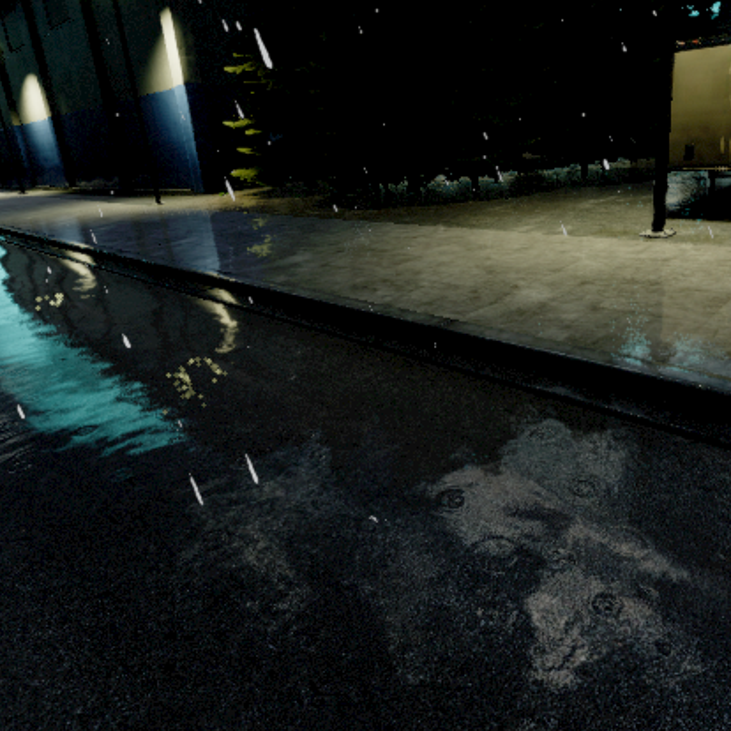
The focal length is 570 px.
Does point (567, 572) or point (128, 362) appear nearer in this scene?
point (567, 572)

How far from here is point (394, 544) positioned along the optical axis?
3.90 meters

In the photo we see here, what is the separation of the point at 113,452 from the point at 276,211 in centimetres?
1556

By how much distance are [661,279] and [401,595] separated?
6.17 meters

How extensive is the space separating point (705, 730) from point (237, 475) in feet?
11.5

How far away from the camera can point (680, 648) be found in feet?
9.66

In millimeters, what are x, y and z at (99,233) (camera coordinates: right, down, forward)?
(-8106, -4104, 17446)

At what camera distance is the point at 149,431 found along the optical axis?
5776 mm

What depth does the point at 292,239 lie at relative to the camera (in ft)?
43.8

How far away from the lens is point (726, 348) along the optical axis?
17.6 ft

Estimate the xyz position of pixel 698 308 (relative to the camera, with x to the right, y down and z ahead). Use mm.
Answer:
(3939, -692, 6431)

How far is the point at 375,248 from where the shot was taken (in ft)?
37.6

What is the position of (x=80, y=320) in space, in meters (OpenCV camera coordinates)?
(-4.75, -0.81, 9.72)

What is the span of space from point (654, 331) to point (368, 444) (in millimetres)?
3396

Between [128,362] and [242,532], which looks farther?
[128,362]

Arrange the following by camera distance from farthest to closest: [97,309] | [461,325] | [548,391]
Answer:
[97,309] > [461,325] > [548,391]

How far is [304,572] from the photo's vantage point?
3772 mm

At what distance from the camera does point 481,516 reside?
404 centimetres

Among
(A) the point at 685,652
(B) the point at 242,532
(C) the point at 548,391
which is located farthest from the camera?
(C) the point at 548,391

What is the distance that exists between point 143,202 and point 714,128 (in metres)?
25.4

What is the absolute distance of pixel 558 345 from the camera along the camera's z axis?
19.2ft

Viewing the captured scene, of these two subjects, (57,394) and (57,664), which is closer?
(57,664)

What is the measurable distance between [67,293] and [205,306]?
12.4 ft
